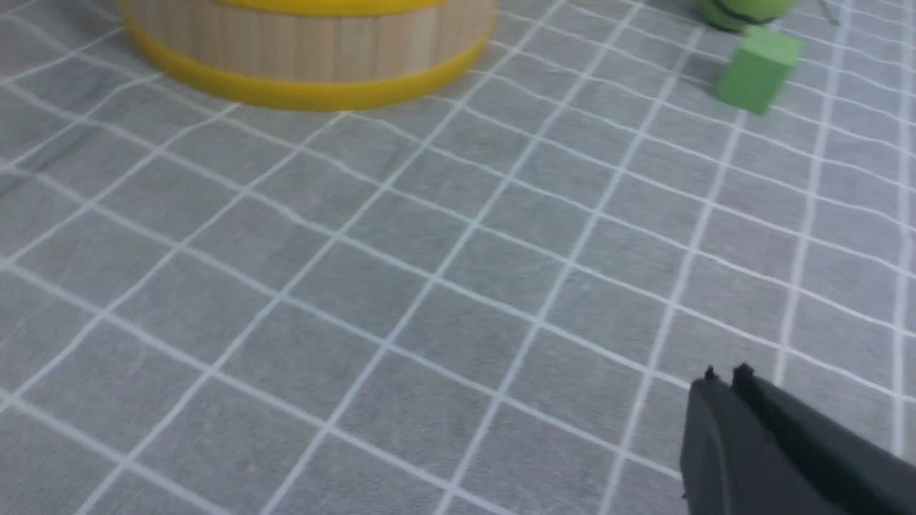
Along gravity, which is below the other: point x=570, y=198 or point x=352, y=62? point x=570, y=198
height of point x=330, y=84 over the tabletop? around 1.5 centimeters
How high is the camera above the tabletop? around 20.8 centimeters
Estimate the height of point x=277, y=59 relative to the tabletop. around 2.8 centimeters
